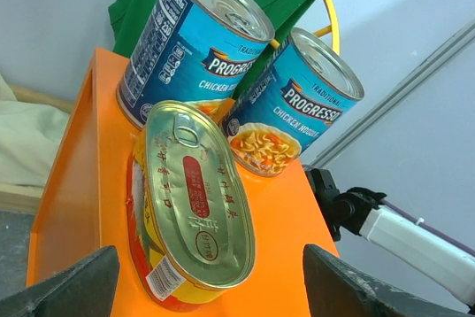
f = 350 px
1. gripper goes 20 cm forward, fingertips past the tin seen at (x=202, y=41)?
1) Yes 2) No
1
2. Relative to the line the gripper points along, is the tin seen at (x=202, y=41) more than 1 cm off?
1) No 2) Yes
2
